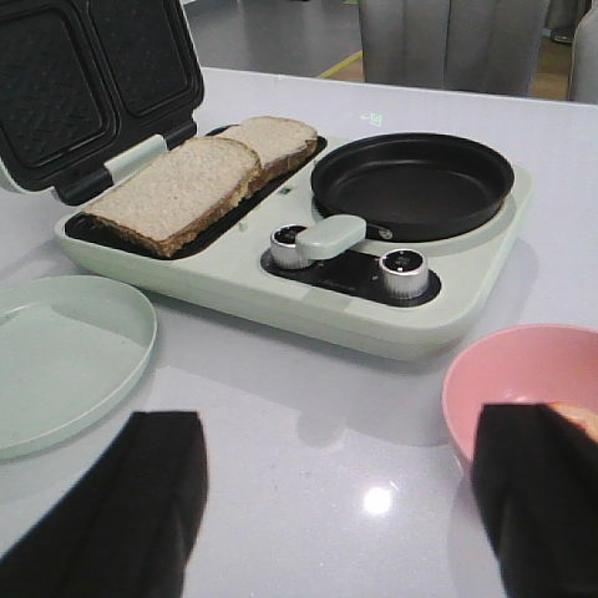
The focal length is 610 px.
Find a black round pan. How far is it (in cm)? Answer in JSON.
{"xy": [419, 186], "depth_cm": 53.3}
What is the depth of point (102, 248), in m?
0.48
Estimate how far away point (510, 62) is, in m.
1.62
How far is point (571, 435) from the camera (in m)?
0.09
